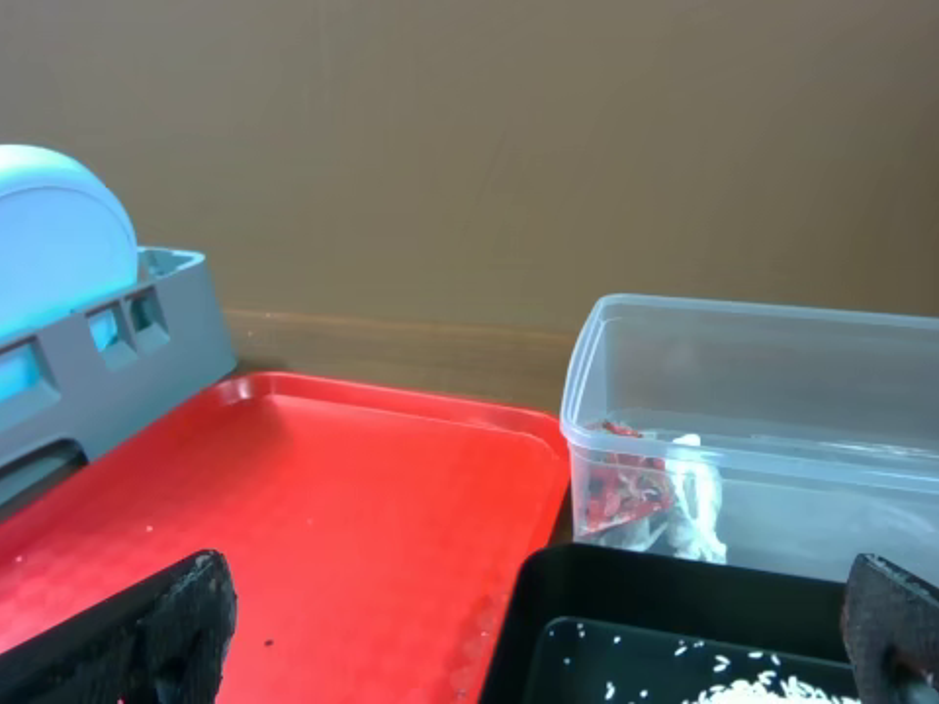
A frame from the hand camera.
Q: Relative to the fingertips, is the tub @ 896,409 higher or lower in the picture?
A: higher
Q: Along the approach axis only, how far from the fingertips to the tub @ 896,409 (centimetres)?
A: around 30.0 cm
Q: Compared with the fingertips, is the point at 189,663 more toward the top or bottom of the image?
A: bottom
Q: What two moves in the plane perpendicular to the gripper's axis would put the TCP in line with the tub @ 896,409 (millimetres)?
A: 240 mm right, 141 mm down
